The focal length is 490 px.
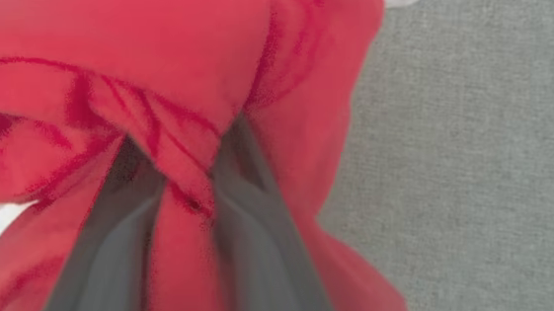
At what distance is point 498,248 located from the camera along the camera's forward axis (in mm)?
206

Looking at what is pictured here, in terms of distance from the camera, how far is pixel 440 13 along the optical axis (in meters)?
0.216

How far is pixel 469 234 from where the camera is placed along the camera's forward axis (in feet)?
0.677

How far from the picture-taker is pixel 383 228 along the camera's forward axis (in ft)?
0.680

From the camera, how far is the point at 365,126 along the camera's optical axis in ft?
0.692

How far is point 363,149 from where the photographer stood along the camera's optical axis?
21.0cm

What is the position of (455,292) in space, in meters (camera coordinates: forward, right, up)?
(0.205, 0.068, -0.052)

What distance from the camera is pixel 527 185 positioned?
0.681ft

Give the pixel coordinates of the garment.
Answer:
(135, 28)

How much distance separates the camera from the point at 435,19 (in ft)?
0.707
